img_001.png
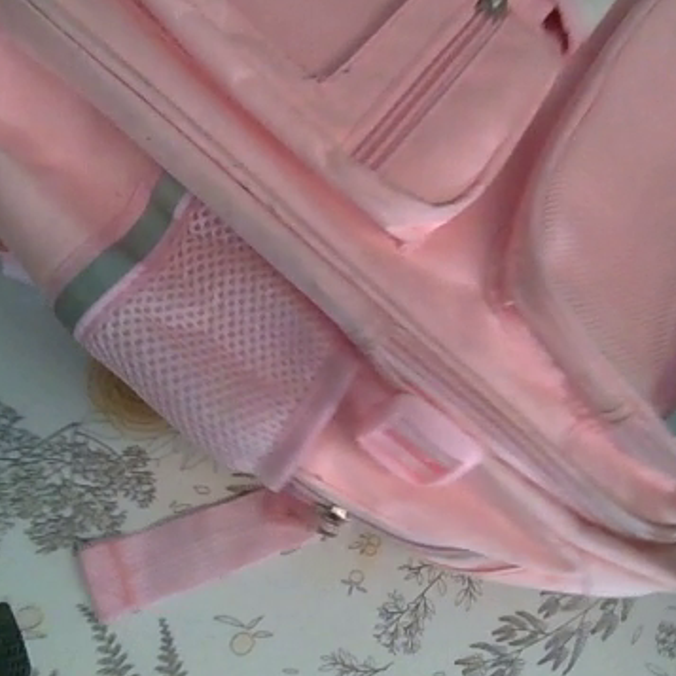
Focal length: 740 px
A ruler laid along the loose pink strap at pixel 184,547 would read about 8.8 cm.
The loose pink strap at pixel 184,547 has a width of 2.6 cm.
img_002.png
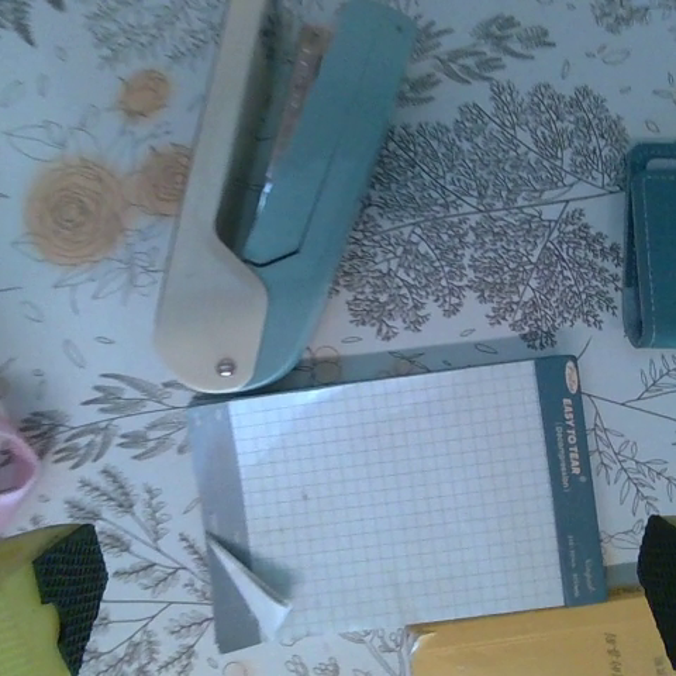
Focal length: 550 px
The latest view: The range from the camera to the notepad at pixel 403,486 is 20.7 cm.
